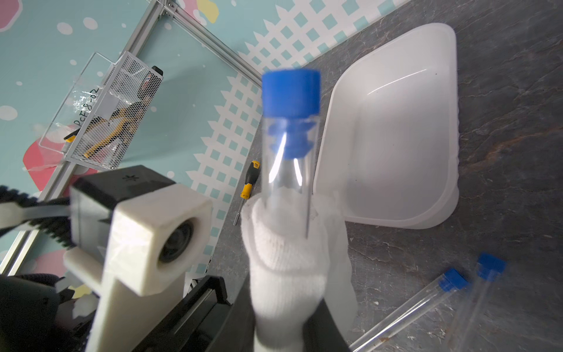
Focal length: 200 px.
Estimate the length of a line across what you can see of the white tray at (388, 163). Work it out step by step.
Physical size ≈ 17.0 cm
Opposite edges: (325, 126), (457, 126)
Size in the image = 457 - 325 = 132 px
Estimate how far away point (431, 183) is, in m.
0.238
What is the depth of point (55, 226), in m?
0.090
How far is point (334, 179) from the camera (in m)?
0.315
